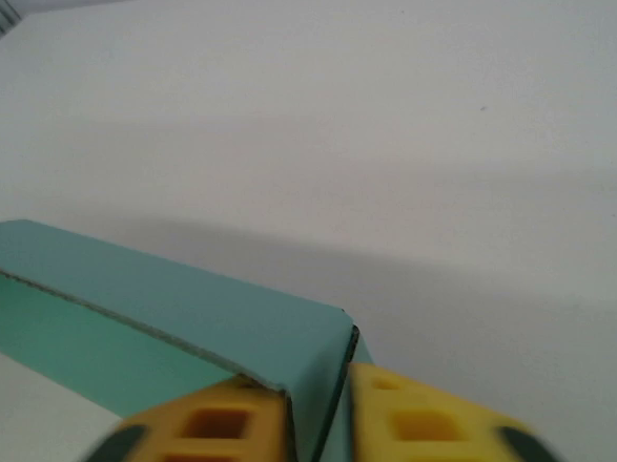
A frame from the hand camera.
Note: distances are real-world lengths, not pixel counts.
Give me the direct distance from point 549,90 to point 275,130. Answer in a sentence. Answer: The real-world distance between point 549,90 and point 275,130 is approximately 19.9 cm.
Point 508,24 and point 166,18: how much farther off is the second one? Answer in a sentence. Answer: Point 166,18 is farther from the camera than point 508,24 by 18.1 cm.
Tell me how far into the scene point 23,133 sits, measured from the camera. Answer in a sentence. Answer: The photo places point 23,133 at a depth of 43.0 cm.
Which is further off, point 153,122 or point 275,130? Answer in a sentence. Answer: In this photo, of point 153,122 and point 275,130, the more distant one is point 153,122.
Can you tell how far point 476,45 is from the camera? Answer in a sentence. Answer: Point 476,45 has a depth from the camera of 32.6 cm.
